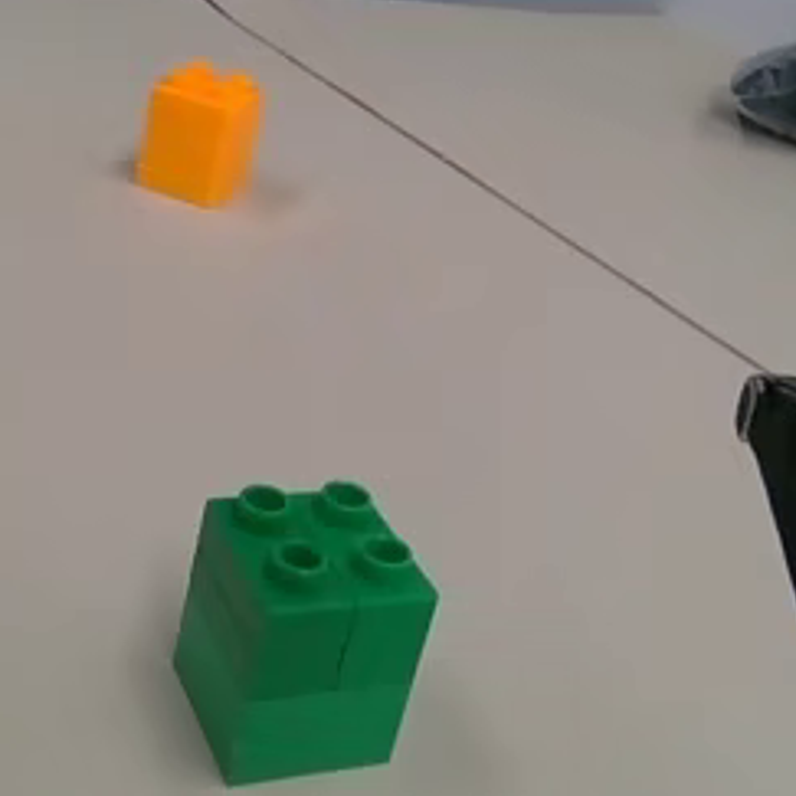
How wide does the hand have to open to take the orange-yellow cube @ [208, 113]?
1) 0.06 m 2) 0.02 m 3) 0.04 m

3

which is deeper the orange-yellow cube @ [208, 113] or the block @ [309, 610]
1) the block 2) the orange-yellow cube

2

